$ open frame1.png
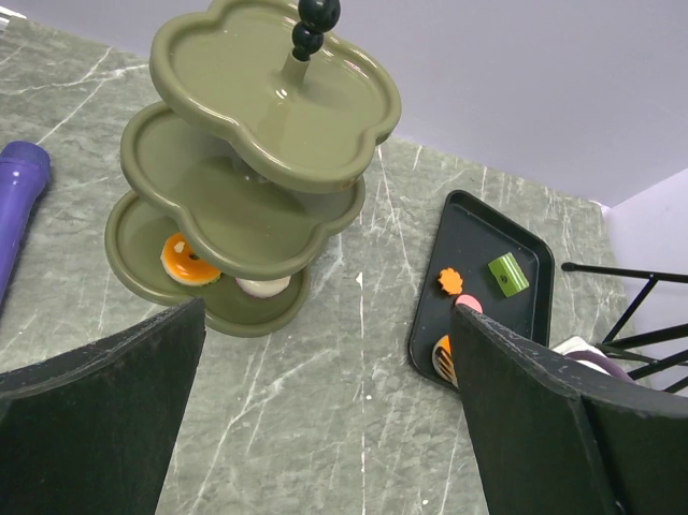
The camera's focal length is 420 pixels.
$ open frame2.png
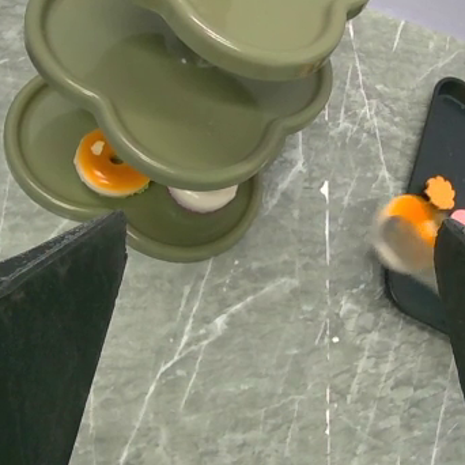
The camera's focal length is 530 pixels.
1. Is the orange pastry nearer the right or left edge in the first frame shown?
Left.
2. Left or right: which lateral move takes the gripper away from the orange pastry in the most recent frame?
Right.
